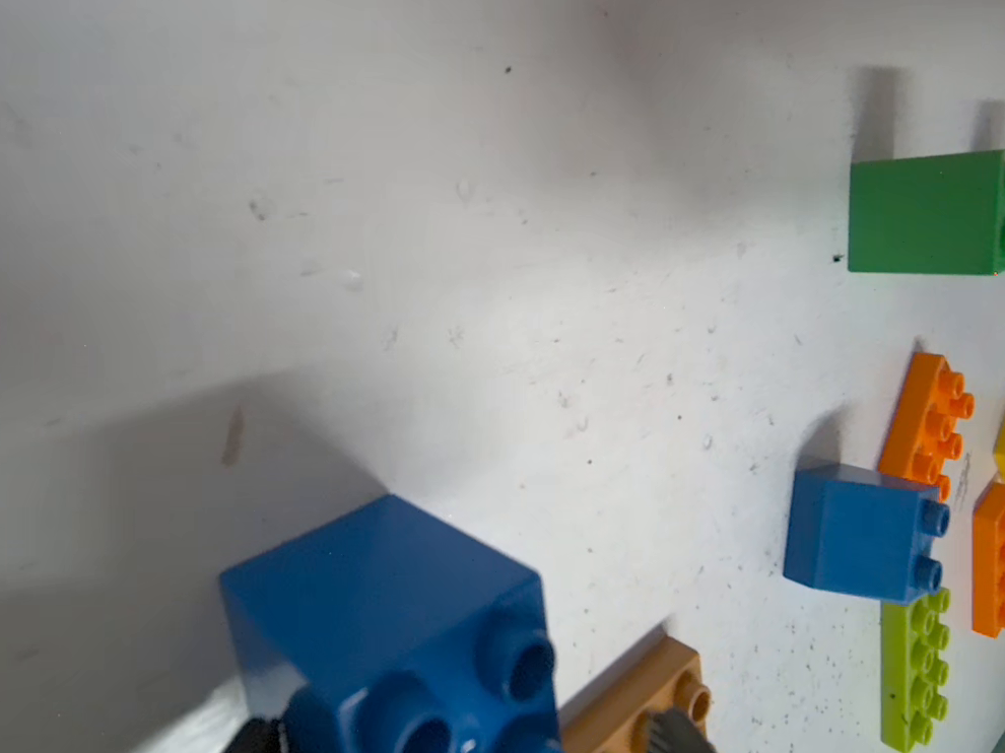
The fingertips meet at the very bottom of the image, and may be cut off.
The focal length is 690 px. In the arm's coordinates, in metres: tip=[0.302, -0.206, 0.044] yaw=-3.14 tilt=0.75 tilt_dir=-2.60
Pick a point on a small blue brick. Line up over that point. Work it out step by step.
Small blue brick: at (384, 603)
Spot straight below the gripper: (459, 743)
Gap right in the picture ≈ -0.010 m
Gap up in the picture ≈ 0.021 m
Picture right, in the arm's axes = (cos(yaw), sin(yaw)) = (cos(-3.14), sin(-3.14)) = (-1.000, -0.002)
Picture up, in the arm's axes = (-sin(yaw), cos(yaw)) = (0.002, -1.000)
Move = gap right * picture right + gap up * picture up = -0.010 * (-1.000, -0.002) + 0.021 * (0.002, -1.000) = (0.010, -0.021) m
Target = tip + move = (0.302, -0.206) + (0.010, -0.021) = (0.312, -0.227) m
Length of the move = sqrt(0.010^2 + (-0.021)^2) = 0.023 m
Lined up before moving (within 0.02 m)? 0.023 >= 0.02, so no
